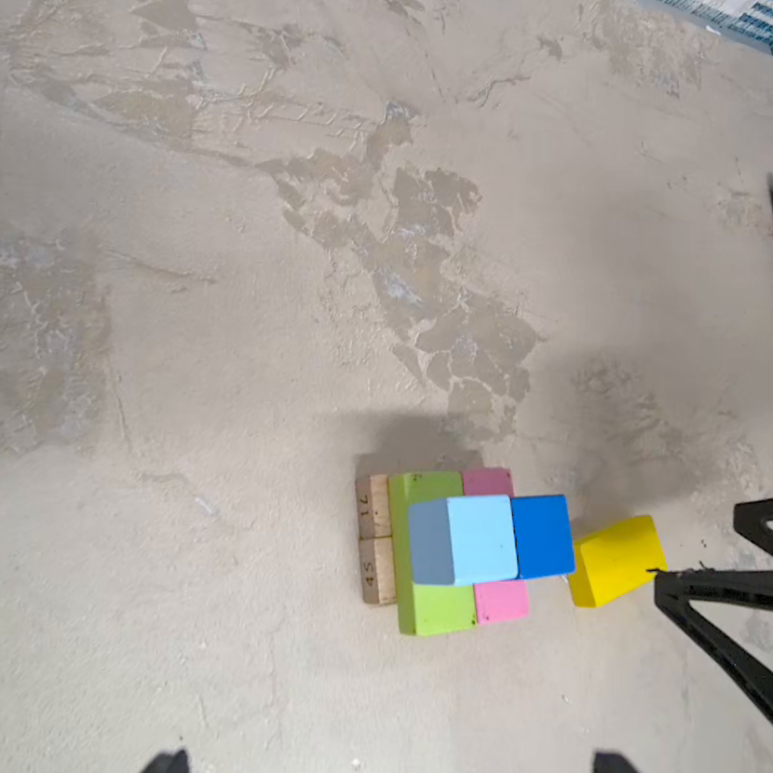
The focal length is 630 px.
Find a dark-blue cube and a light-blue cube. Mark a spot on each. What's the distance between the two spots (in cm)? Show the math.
Dark-blue cube: pixel (541, 514), depth ≈ 25.2 cm
Light-blue cube: pixel (460, 529), depth ≈ 23.2 cm
Gap across the image ≈ 3.5 cm
Depth gap = 25.2 - 23.2 = 2.0 cm
Total distance = √(gap across the image² + depth gap²) = √(3.5² + 2.0²) = 4.0 cm
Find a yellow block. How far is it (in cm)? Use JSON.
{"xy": [622, 552], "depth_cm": 33.0}
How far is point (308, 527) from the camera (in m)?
0.265
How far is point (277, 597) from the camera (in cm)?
25.1
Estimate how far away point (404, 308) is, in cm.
31.9
